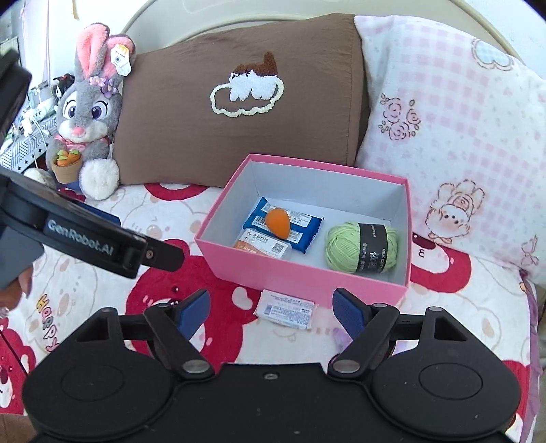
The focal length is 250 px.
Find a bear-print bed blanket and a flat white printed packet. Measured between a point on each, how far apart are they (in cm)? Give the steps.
Bear-print bed blanket: pixel (102, 283), depth ≈ 42.3 cm
Flat white printed packet: pixel (285, 309), depth ≈ 36.1 cm
Gap across the image ≈ 35.9 cm
Depth gap = 42.3 - 36.1 = 6.2 cm
Straight-line distance = √(gap across the image² + depth gap²) = √(35.9² + 6.2²) = 36.4 cm
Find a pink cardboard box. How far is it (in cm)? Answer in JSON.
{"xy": [307, 272], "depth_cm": 30.6}
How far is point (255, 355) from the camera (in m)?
0.335
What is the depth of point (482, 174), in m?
0.305
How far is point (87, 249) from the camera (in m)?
0.091
